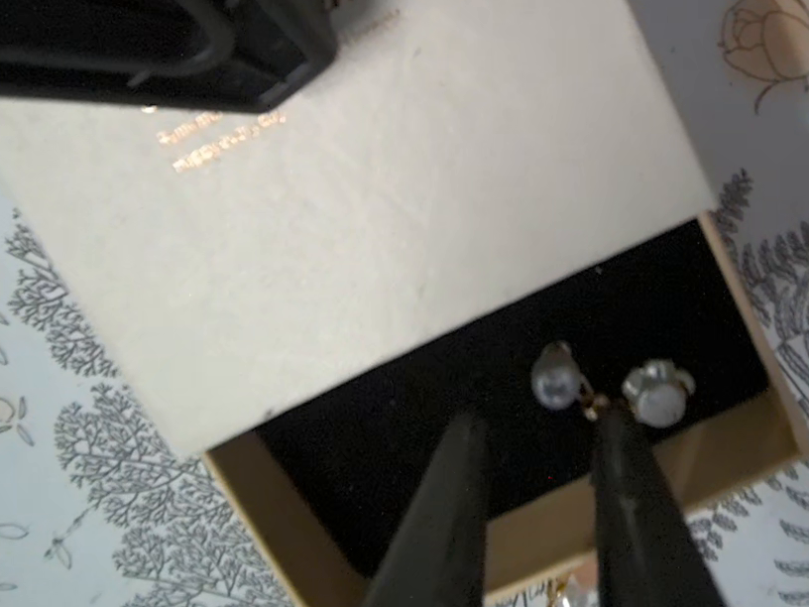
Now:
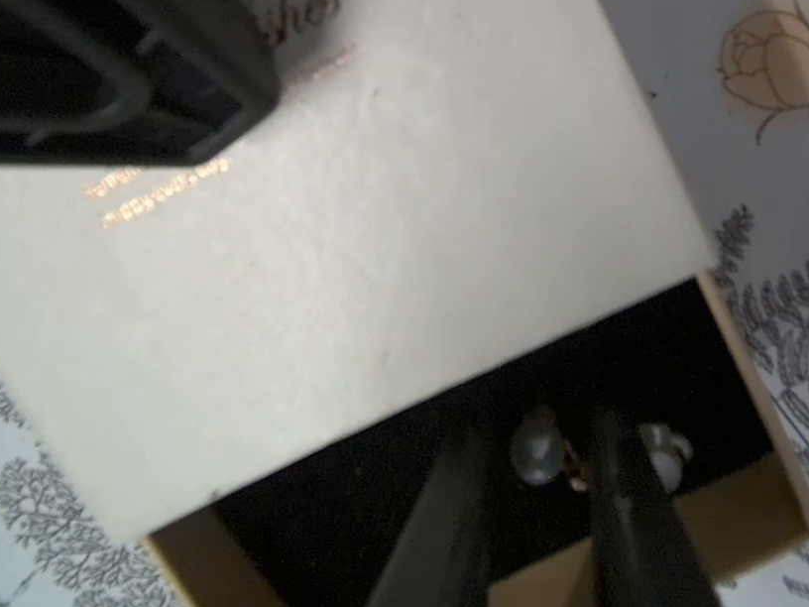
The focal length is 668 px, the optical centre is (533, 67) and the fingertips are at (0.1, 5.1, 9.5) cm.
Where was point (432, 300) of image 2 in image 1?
[465, 238]
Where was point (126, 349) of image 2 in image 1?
[192, 281]
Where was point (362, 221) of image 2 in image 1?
[404, 167]
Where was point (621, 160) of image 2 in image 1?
[632, 113]
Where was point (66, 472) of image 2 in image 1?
[132, 399]
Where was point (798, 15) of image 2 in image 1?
out of view
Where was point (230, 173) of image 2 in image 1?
[288, 123]
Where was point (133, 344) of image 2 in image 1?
[198, 277]
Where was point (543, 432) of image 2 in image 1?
[560, 364]
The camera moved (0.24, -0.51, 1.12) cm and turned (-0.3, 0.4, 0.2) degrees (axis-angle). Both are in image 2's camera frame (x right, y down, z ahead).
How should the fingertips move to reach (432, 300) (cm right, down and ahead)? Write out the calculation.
Same point in image 1: (465, 238)
Lens distortion: small
With the camera's turn undone = (465, 238) rotated by (0.3, -0.4, -0.2) degrees = (461, 235)
Parallax in y = 235 - 300 = -65 px
Pixels from centre = 235 - 67 = 168 px
Depth = (focal length * move down - pixels from centre * move ahead) / parallax = (668 * (-0.51) - 168 * 1.12) / (-65) = (-340.68 - 188.16) / (-65) = -528.84 / (-65) = 8.1 cm
Right of the camera: about -1.2 cm
Down from the camera: about 2.6 cm
From the fingertips = (right, down, depth) - fingertips = (-1.2, 2.6, 8.1) - (0.1, 5.1, 9.5) = (-1.3, -2.5, -1.4) cm
Is that point where the fingertips would close? no
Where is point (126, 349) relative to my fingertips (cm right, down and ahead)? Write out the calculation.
Same point in image 1: (192, 281)
Lens distortion: small
With the camera's turn undone = (192, 281) rotated by (0.3, -0.4, -0.2) degrees = (187, 279)
Parallax in y = 279 - 349 = -70 px
Pixels from centre = 279 - 67 = 212 px
Depth = (focal length * move down - pixels from centre * move ahead) / parallax = (668 * (-0.51) - 212 * 1.12) / (-70) = (-340.68 - 237.44) / (-70) = -578.12 / (-70) = 8.3 cm
Right of the camera: about -5.1 cm
Down from the camera: about 3.3 cm
From the fingertips = (right, down, depth) - fingertips = (-5.1, 3.3, 8.3) - (0.1, 5.1, 9.5) = (-5.2, -1.8, -1.2) cm
Is that point where the fingertips would close? no
